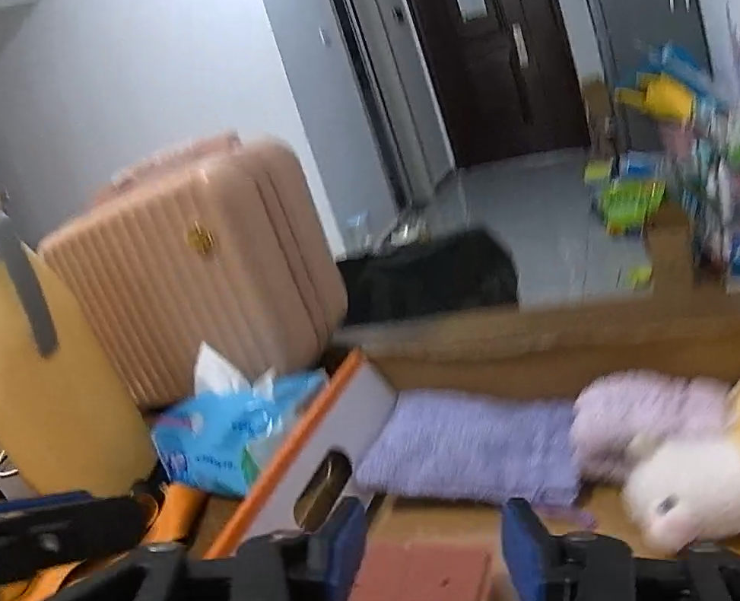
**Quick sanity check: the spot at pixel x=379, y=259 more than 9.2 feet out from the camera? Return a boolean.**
false

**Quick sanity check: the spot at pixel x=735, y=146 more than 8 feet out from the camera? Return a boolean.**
false

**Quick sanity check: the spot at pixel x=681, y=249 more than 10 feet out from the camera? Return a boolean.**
false

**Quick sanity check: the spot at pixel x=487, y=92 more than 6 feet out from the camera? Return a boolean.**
true

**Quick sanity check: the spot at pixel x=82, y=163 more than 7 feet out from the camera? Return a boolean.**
true

